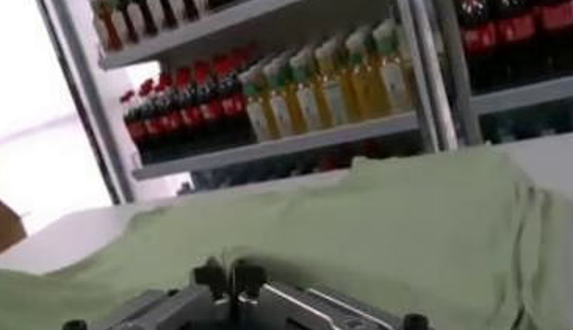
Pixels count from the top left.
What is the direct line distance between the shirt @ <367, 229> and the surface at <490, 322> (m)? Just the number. 0.205
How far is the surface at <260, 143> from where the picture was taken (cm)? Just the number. 139.0
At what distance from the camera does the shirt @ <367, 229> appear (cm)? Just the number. 54.6
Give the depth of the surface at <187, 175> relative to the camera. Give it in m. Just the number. 2.090
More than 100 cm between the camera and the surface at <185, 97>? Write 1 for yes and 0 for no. 1
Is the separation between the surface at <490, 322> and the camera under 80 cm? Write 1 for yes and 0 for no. 1
